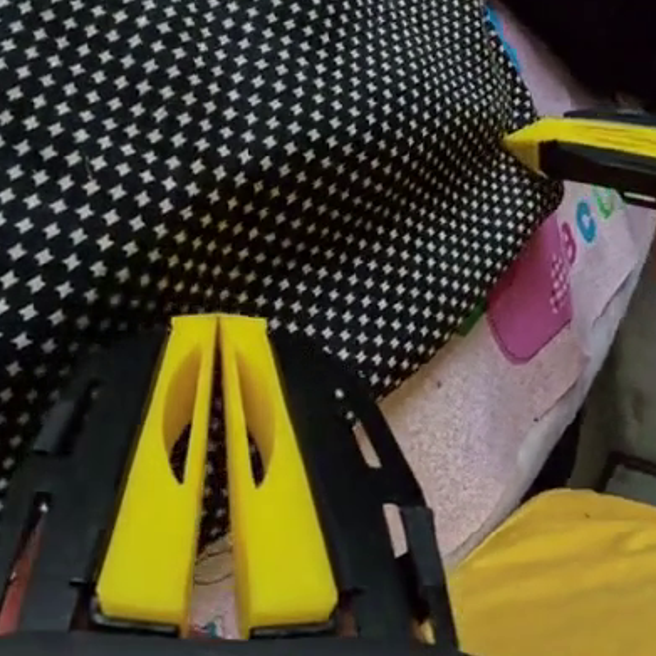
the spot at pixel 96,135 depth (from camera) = 0.121 m
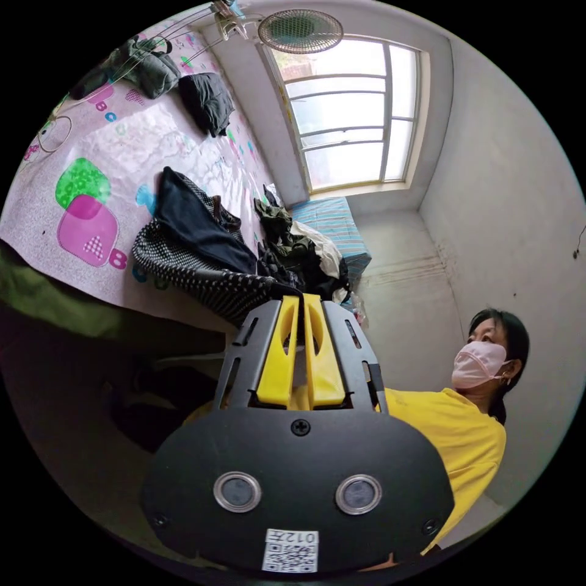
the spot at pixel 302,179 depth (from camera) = 2.369 m
